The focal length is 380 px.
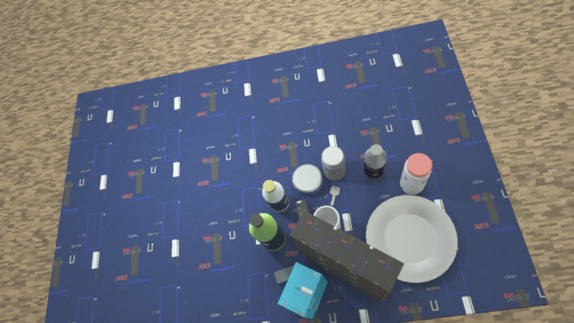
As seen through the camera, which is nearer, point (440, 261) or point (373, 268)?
point (373, 268)

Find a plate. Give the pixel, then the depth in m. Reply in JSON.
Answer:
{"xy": [414, 236], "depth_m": 0.979}

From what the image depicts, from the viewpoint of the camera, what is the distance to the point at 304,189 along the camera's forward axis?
1.048 meters

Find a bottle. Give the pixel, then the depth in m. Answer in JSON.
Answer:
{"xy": [275, 196], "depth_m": 0.970}

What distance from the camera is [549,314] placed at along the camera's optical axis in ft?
5.106

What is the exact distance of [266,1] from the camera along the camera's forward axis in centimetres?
252.0

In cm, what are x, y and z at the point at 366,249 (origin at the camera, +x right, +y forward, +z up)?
(15.0, 71.4, -16.6)

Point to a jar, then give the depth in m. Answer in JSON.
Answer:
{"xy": [416, 173], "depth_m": 0.902}

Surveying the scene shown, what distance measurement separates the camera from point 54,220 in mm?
2132

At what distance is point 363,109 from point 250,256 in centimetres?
54.8

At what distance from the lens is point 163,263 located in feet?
3.509

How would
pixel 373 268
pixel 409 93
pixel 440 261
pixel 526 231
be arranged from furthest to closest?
pixel 526 231 > pixel 409 93 > pixel 440 261 > pixel 373 268

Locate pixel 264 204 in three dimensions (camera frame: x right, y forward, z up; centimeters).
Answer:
(-6.5, 108.9, -12.2)

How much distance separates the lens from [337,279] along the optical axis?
38.32 inches

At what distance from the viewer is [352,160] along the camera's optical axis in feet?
3.595

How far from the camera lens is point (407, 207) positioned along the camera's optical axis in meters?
1.006

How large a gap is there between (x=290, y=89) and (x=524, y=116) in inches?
53.62

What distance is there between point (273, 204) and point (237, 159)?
0.228 metres

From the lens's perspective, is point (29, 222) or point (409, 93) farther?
point (29, 222)

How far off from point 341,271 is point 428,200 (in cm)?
34.0
